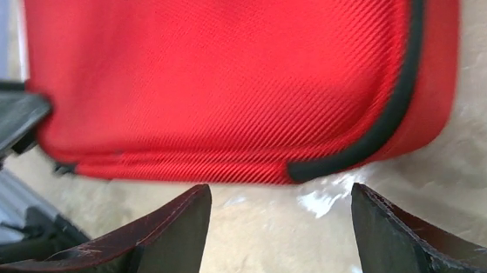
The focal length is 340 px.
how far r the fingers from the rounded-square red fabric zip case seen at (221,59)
0.062 metres
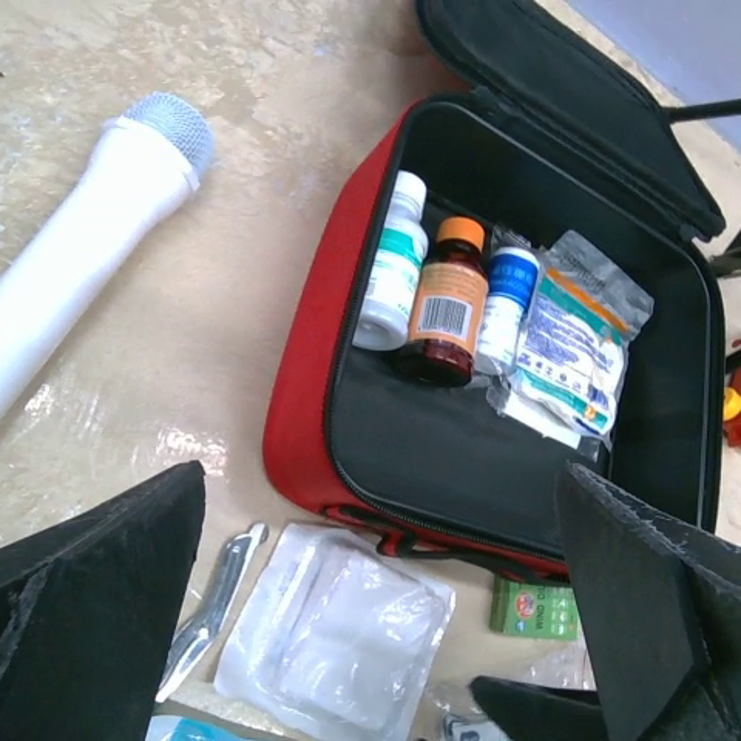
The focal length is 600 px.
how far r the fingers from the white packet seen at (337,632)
0.200 metres
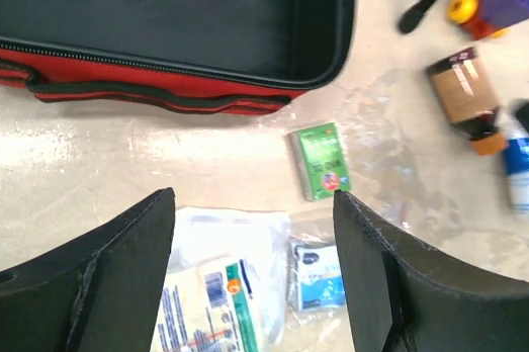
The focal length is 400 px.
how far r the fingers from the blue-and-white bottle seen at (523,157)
0.343 metres
